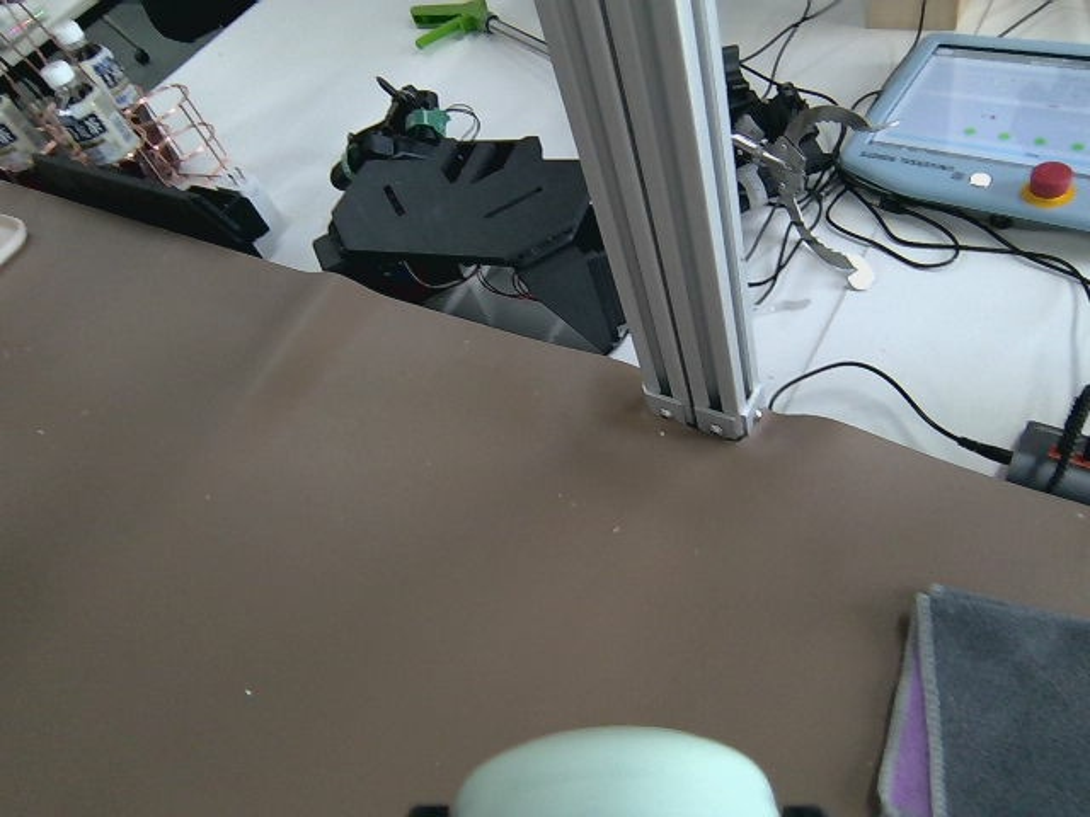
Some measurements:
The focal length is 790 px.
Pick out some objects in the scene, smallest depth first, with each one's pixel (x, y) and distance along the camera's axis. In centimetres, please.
1. white plastic object: [600, 771]; 13.0 cm
2. aluminum profile post: [641, 82]; 30.7 cm
3. gray cloth: [1007, 686]; 35.3 cm
4. black plastic device: [419, 208]; 68.3 cm
5. black plastic device: [218, 217]; 76.1 cm
6. white plastic object: [57, 75]; 88.4 cm
7. white-capped bottle: [86, 111]; 89.6 cm
8. white plastic object: [12, 230]; 90.8 cm
9. white plastic object: [67, 34]; 93.6 cm
10. white-capped bottle: [97, 62]; 95.2 cm
11. white-capped bottle: [19, 138]; 97.9 cm

